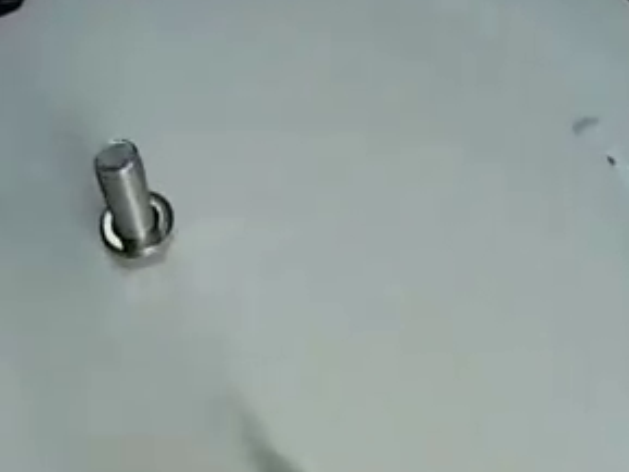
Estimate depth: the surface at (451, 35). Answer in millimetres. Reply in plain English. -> The estimated depth of the surface at (451, 35) from the camera is 364 millimetres.
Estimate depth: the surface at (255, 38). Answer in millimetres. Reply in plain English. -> The estimated depth of the surface at (255, 38) from the camera is 310 millimetres.
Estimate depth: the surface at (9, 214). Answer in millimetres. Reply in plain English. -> The estimated depth of the surface at (9, 214) from the camera is 209 millimetres.
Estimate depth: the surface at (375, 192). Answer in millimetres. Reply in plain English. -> The estimated depth of the surface at (375, 192) from the camera is 253 millimetres.
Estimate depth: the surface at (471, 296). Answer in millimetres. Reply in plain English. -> The estimated depth of the surface at (471, 296) from the camera is 231 millimetres.
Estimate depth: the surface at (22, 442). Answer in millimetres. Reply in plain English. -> The estimated depth of the surface at (22, 442) from the camera is 154 millimetres.
